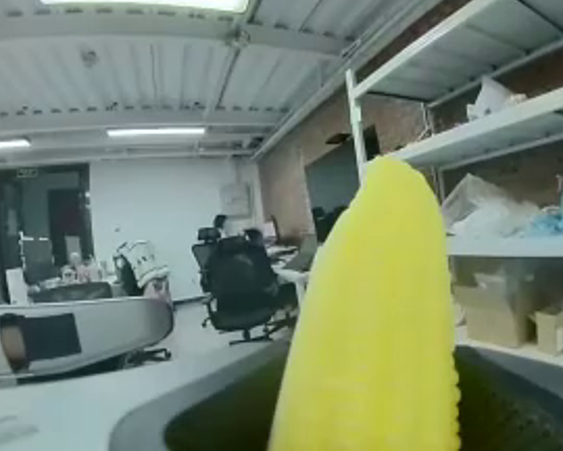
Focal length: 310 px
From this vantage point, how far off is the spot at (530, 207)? 0.953 metres
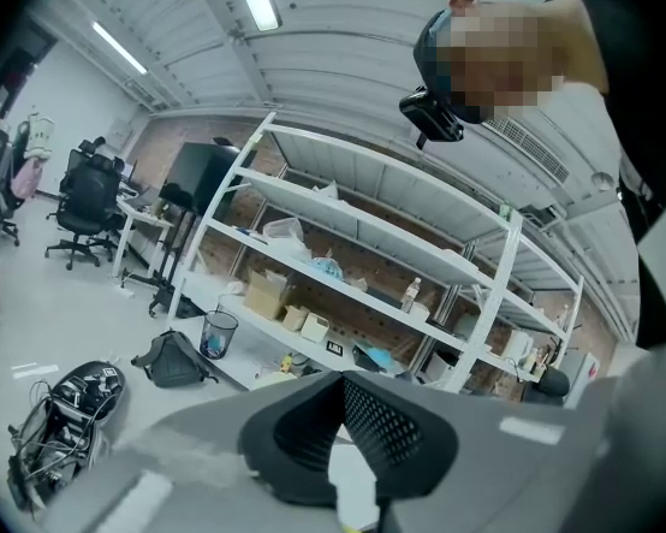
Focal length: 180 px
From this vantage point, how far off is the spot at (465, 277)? 0.994 metres
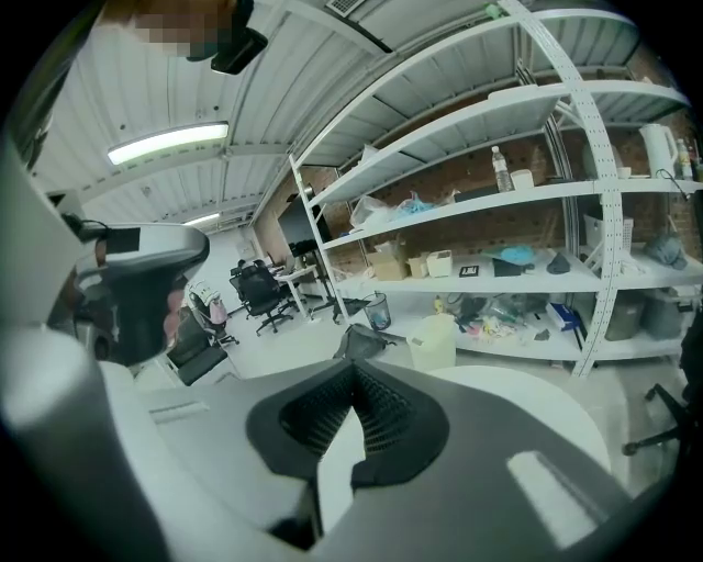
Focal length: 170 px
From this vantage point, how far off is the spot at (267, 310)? 2.300 metres
